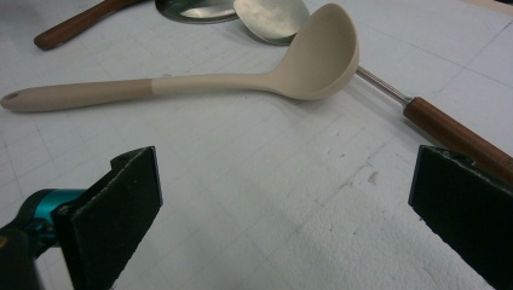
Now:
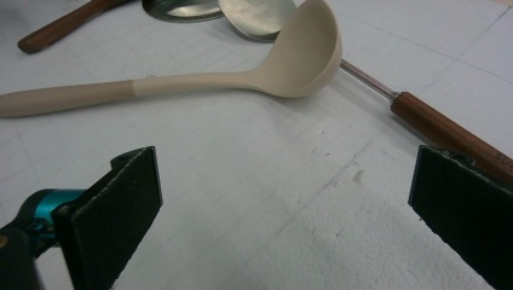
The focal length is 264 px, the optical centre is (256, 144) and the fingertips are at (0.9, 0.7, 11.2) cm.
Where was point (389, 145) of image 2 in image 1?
[401, 148]
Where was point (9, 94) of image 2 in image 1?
[27, 90]
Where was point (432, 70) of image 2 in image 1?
[442, 77]
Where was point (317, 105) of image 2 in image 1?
[332, 108]
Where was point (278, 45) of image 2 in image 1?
[294, 48]
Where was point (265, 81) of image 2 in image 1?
[281, 83]
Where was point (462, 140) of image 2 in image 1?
[474, 145]
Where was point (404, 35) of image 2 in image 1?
[414, 42]
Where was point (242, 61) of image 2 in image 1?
[257, 63]
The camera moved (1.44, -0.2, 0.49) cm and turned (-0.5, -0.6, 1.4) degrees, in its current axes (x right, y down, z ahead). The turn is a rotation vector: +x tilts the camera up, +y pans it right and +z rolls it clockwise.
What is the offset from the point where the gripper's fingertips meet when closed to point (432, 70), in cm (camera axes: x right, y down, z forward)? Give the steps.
Match in image 1: (442, 77)
Lens distortion: small
Without the rotation = (442, 77) rotated by (0.5, 0.6, -1.4) degrees = (445, 69)
Parallax in x = 445 - 432 = 13 px
Pixels from centre = 445 - 256 = 189 px
Depth = (focal length · move right - pixels from centre · move ahead) / parallax = (264 · 1.44 - 189 · 0.49) / 13 = (380.16 - 92.61) / 13 = 287.55 / 13 = 22.1 cm
Right of the camera ≈ 14.9 cm
Down from the camera ≈ -6.2 cm
Offset = (right, down, depth) - fingertips = (14.9, -6.2, 22.1) - (0.9, 0.7, 11.2) = (14.0, -6.9, 10.9) cm
Is that point where the fingertips would close? no
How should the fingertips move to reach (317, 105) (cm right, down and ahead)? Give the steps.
Match in image 1: (332, 108)
Lens distortion: small
Without the rotation = (332, 108) rotated by (0.5, 0.6, -1.4) degrees = (334, 104)
Parallax in x = 334 - 317 = 17 px
Pixels from centre = 334 - 256 = 78 px
Depth = (focal length · move right - pixels from centre · move ahead) / parallax = (264 · 1.44 - 78 · 0.49) / 17 = (380.16 - 38.22) / 17 = 341.94 / 17 = 20.1 cm
Right of the camera = (x - centre x) · depth / focal length = (317 - 256) · 20.1 / 264 = 4.6 cm
Down from the camera = (y - centre y) · depth / focal length = (105 - 144) · 20.1 / 264 = -3.0 cm
Offset = (right, down, depth) - fingertips = (4.6, -3.0, 20.1) - (0.9, 0.7, 11.2) = (3.7, -3.7, 8.9) cm
Is that point where the fingertips would close? no
